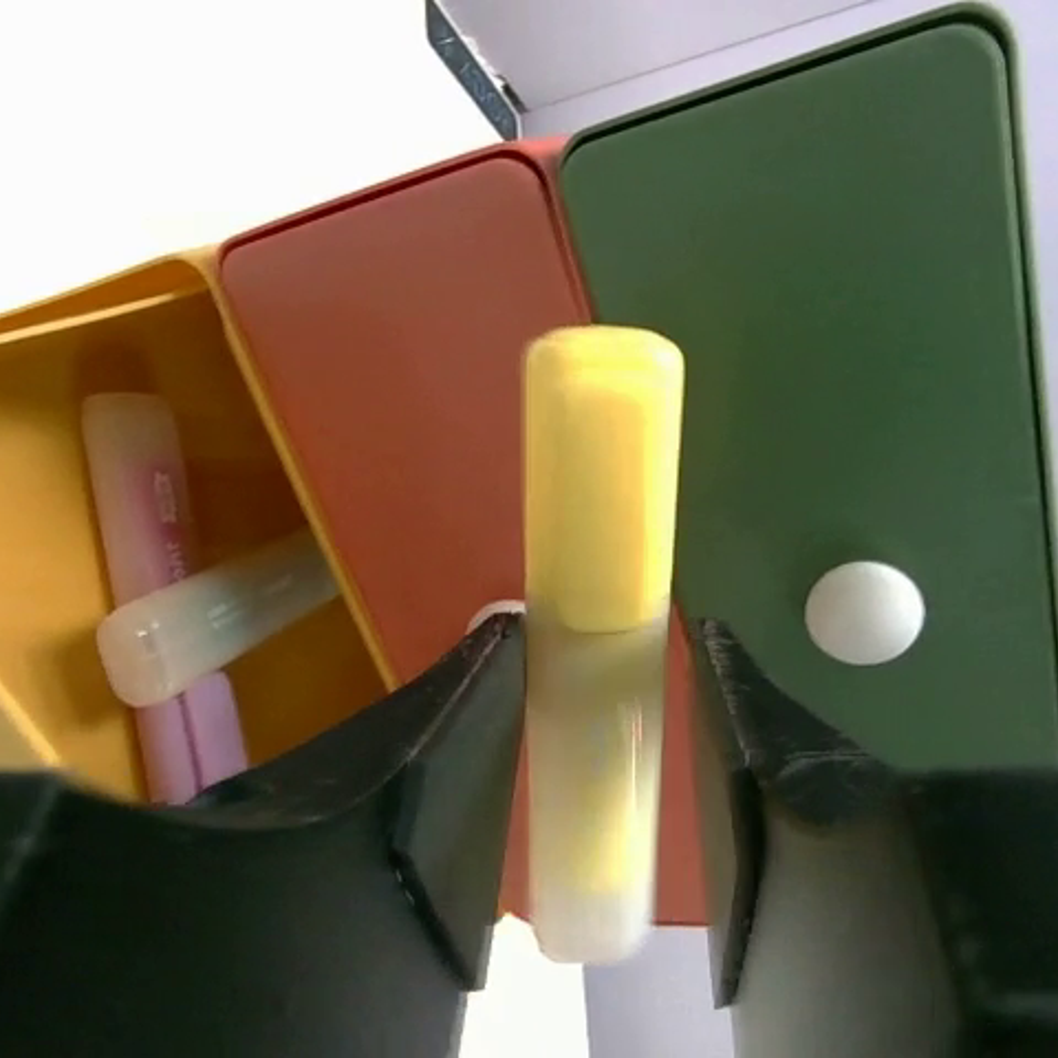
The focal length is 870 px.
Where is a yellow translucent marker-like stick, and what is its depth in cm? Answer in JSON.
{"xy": [600, 384], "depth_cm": 12.6}
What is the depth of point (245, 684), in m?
0.251
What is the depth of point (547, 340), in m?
0.131
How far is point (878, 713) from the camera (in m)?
0.181
